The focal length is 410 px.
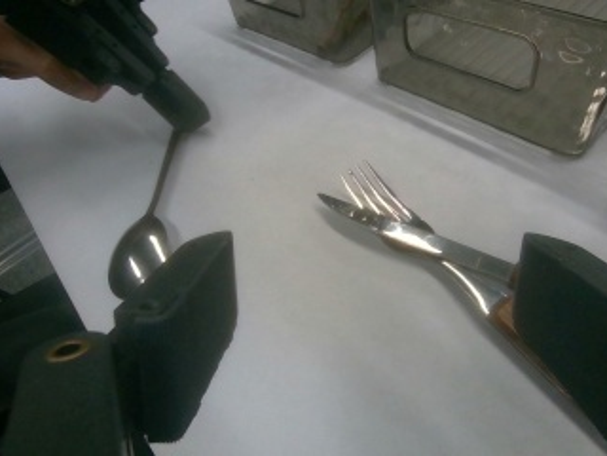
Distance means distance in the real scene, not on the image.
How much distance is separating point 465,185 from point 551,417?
0.12 meters

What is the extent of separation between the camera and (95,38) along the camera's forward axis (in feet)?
0.79

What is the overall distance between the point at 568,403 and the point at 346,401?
0.09 m

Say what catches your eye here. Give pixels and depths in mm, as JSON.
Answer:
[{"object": "fork", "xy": [378, 194], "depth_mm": 232}, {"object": "spoon", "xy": [139, 251], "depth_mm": 236}]

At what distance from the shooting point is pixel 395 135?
0.26 metres

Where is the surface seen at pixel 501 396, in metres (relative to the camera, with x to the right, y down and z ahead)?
(0.078, 0.066, 0.155)

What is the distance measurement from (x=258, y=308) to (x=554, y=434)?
134mm

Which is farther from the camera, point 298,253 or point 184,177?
point 184,177

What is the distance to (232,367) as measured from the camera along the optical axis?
190mm

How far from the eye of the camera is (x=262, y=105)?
12.19 inches

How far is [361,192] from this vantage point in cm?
23.6

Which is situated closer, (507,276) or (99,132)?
(507,276)

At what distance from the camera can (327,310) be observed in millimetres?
196

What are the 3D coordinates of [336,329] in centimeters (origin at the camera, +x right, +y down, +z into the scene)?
(1.6, 4.7, 18.9)

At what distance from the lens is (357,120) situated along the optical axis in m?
0.28

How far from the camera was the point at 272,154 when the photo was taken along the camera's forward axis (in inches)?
10.77

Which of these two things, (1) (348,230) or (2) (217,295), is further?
(1) (348,230)
